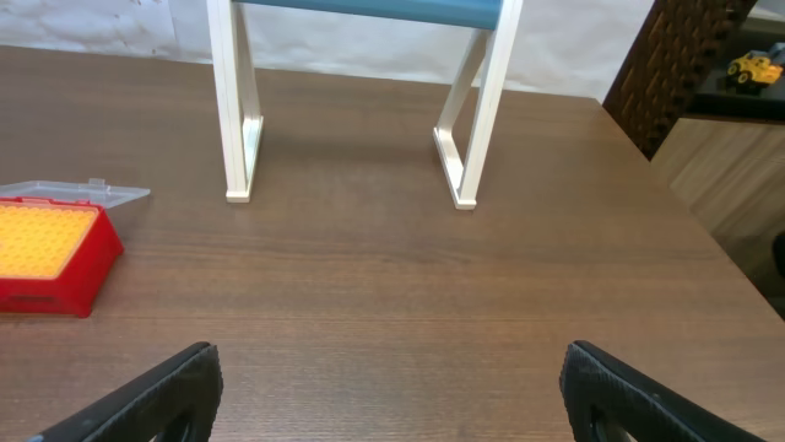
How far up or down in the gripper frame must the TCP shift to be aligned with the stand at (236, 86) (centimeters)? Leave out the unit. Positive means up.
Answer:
0.6
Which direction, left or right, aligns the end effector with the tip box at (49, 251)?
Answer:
left
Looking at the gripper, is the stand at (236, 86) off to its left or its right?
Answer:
left
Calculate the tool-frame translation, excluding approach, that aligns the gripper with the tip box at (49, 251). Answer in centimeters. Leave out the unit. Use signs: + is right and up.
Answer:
[-29.1, -10.3]
